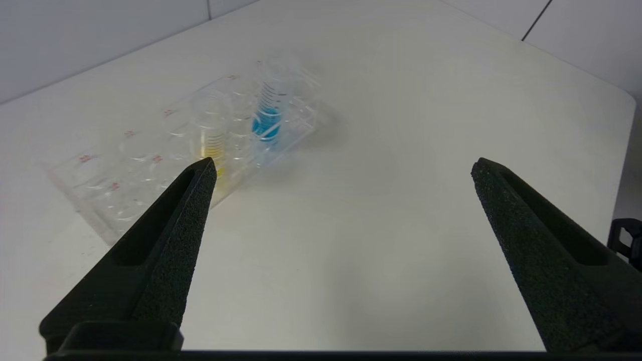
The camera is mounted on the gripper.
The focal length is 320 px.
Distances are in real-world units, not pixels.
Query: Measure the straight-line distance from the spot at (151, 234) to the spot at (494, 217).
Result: 102mm
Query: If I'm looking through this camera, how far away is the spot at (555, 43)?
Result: 573mm
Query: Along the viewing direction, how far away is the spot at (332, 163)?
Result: 376mm
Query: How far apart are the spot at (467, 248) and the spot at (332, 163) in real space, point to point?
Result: 170mm
